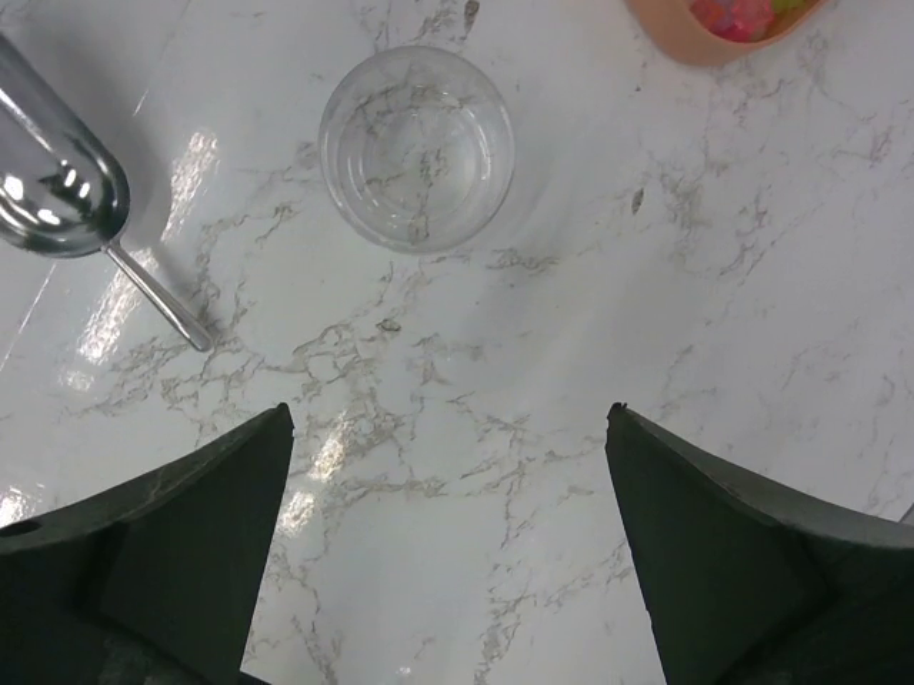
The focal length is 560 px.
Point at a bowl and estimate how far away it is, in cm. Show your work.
Position in the image: (417, 136)
Edges: (417, 46), (417, 251)
Size in the image = 251 − 46 = 205 px
Actual size ≈ 10.1 cm
Distance from the camera = focal length × actual size ÷ size in the image = 560 × 10.1 ÷ 205 = 27.6 cm
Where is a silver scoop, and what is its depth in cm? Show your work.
Position in the image: (64, 191)
Edges: (38, 251), (125, 174)
Size in the image = √((125 − 38)² + (251 − 174)²) = 116 px
Actual size ≈ 4.8 cm
Distance from the camera = focal length × actual size ÷ size in the image = 560 × 4.8 ÷ 116 = 23.2 cm
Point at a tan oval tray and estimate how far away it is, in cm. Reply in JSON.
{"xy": [674, 34], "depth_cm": 26.5}
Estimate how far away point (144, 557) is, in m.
0.080
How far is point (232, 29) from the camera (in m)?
0.264
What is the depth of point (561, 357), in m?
0.317
